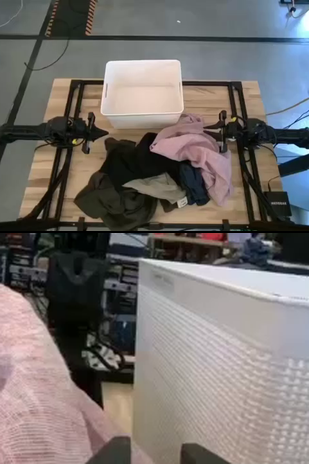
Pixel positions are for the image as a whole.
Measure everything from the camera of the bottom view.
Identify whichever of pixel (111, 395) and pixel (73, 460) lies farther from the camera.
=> pixel (111, 395)
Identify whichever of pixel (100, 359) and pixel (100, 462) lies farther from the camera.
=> pixel (100, 359)
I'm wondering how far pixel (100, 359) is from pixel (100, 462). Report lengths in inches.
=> 28.4 inches
